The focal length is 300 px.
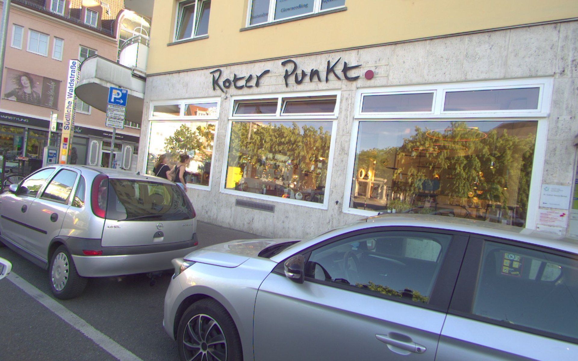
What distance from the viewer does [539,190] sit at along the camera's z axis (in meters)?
4.79

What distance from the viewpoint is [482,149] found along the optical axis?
12.1 metres

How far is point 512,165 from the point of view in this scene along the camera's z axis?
29.0 ft

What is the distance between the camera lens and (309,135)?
12.1 m

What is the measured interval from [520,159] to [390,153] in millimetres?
4216

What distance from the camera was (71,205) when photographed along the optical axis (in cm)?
333

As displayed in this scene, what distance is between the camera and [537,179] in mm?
4817

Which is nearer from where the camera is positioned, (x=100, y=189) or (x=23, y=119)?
(x=100, y=189)

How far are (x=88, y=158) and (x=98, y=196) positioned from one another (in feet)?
82.3

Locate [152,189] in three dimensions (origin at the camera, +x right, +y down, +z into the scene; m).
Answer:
(-1.76, 0.01, 3.78)

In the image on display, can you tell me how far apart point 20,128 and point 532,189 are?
29115mm

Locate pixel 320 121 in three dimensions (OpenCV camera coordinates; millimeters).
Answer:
(695, -1474, 6833)

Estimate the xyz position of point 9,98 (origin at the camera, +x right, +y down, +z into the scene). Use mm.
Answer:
(-19633, -6073, 20758)

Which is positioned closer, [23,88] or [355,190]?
[355,190]

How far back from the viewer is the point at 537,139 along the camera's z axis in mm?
5876

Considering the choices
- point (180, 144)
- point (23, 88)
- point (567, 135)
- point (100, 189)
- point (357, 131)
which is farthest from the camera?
point (23, 88)

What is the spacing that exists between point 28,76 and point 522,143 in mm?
29050

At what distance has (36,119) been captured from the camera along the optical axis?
71.1 feet

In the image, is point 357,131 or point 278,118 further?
point 278,118

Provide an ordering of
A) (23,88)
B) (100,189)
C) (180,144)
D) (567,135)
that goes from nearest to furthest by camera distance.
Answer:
(100,189)
(567,135)
(180,144)
(23,88)

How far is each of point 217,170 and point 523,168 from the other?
7643 mm

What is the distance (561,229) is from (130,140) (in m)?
28.0

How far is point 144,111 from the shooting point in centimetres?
1233
